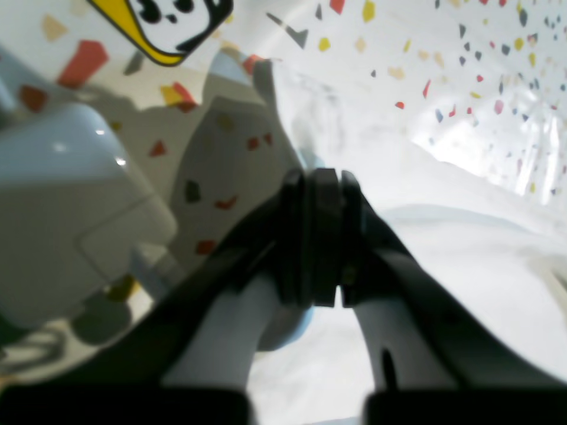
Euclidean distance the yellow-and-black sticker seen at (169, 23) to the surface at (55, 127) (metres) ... 0.07
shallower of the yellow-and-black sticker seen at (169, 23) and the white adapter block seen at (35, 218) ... white adapter block
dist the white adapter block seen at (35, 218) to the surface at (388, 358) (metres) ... 0.11
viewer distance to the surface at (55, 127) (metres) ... 0.11
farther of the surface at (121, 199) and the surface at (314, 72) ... surface at (314, 72)
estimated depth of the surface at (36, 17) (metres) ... 0.12
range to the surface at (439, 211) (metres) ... 0.21
